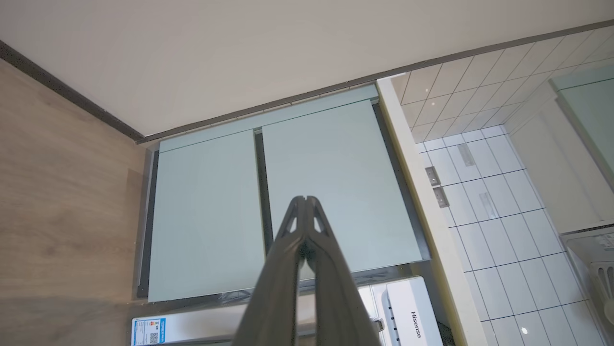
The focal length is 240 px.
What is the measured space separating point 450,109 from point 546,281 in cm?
76.5

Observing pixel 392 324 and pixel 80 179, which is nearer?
pixel 392 324

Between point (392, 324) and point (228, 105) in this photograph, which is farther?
point (228, 105)

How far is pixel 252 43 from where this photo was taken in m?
0.620

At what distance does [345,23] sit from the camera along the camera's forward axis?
1.969 ft

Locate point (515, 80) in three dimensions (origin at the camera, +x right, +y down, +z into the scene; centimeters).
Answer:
(80.2, -33.4, 85.7)

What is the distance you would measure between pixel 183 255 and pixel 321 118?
599 mm

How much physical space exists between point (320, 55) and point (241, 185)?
458 millimetres

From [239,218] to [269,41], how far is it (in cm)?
50.2

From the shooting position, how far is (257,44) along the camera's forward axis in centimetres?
62.7

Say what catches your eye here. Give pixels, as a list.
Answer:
- white tiled wall (489,202)

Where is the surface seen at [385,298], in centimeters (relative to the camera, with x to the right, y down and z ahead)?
(18.1, 29.7, 52.9)

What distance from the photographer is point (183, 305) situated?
643mm

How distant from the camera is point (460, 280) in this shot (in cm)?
47.2

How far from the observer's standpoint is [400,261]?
0.548 meters

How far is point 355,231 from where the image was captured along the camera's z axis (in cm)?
60.3

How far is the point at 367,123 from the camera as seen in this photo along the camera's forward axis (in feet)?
2.352
